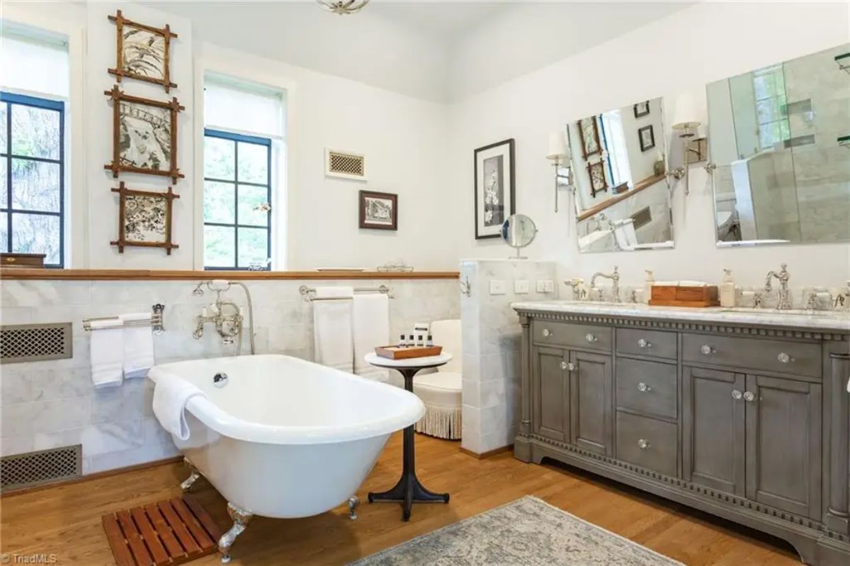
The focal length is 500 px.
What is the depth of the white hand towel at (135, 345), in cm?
290.2
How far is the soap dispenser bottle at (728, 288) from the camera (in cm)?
259.2
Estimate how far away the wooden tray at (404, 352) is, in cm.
258.4
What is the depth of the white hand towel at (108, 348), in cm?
278.3
